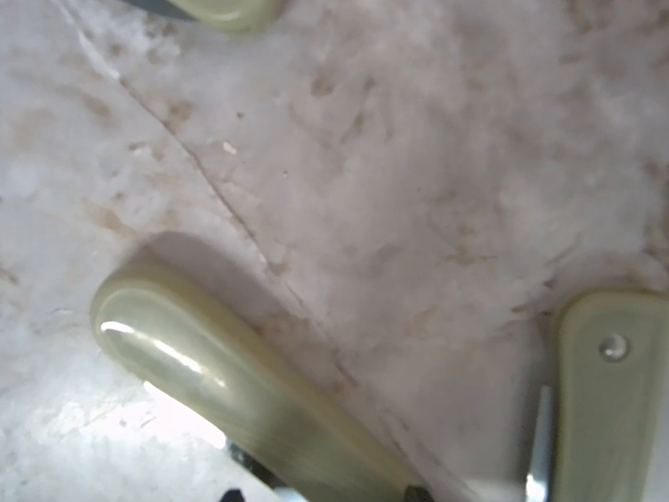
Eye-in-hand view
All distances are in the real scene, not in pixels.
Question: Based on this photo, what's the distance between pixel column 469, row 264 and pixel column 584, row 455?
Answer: Approximately 1.8 inches.

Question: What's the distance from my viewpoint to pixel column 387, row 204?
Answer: Approximately 3.7 inches.

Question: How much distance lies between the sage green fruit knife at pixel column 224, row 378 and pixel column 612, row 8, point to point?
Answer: Approximately 4.1 inches.

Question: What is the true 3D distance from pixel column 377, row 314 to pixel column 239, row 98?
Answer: Approximately 2.0 inches.

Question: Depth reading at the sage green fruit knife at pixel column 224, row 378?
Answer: Approximately 3.6 inches.

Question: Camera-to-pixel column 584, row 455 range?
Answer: Approximately 3.7 inches.

